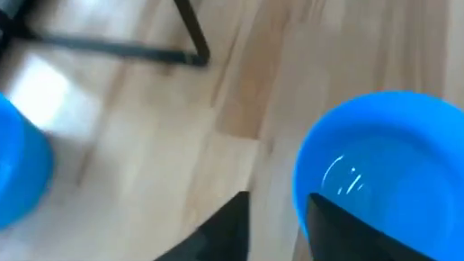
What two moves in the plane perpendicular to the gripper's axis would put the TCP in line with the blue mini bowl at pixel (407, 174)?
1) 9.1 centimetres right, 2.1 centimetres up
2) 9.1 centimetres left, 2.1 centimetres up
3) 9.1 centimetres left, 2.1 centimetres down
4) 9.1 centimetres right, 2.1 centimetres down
4)
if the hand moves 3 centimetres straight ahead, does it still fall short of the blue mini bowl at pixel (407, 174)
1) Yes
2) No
1)
